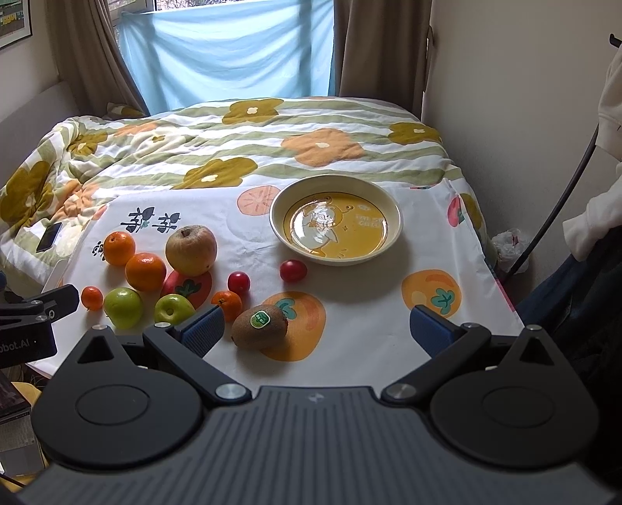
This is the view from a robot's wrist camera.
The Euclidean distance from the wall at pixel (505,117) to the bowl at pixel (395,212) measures 30.1 in.
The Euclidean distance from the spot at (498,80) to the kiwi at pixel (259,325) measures 43.4 in.
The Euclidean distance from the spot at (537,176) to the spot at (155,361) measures 39.2 in.
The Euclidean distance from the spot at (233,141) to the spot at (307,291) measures 33.6 in.
